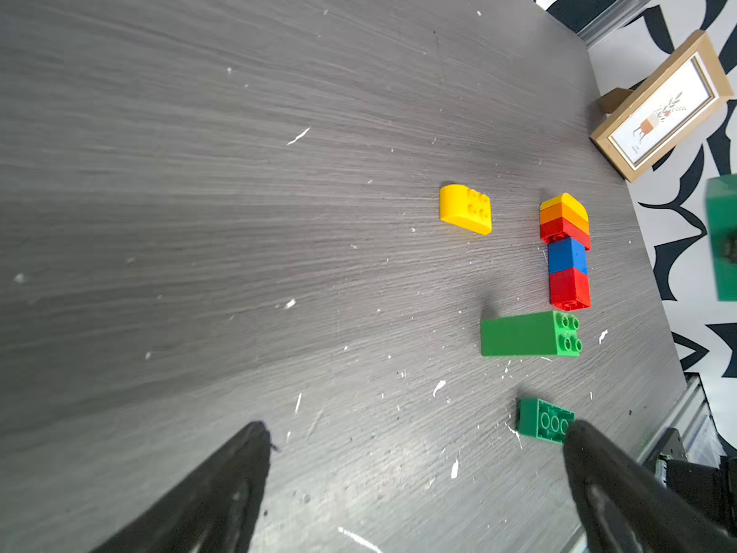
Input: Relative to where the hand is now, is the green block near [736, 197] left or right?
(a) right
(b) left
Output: a
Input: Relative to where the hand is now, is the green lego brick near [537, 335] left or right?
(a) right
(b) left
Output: a
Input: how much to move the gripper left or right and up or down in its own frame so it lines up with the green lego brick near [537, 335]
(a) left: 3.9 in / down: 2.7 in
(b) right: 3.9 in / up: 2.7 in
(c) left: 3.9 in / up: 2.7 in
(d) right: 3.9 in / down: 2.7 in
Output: d
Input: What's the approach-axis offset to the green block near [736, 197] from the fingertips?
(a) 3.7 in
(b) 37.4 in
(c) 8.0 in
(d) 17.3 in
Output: a
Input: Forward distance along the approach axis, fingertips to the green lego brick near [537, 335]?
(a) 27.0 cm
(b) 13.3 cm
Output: b
